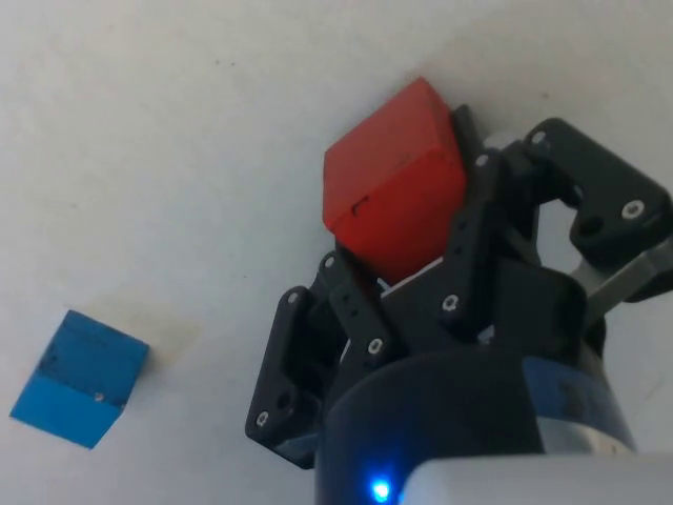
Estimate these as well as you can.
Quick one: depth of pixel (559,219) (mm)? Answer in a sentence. Pixel (559,219) sits 311 millimetres from the camera.
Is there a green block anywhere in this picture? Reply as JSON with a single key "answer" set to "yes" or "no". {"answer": "no"}
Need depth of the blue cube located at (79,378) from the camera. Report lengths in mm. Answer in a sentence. The camera is separated from the blue cube located at (79,378) by 347 millimetres.
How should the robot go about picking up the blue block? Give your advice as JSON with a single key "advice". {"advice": "With the gripper empty and open, line the fingers up with two opposite sides of the block, close them gently until it is held securely, then lift straight up."}
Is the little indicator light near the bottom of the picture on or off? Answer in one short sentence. The indicator light is on.
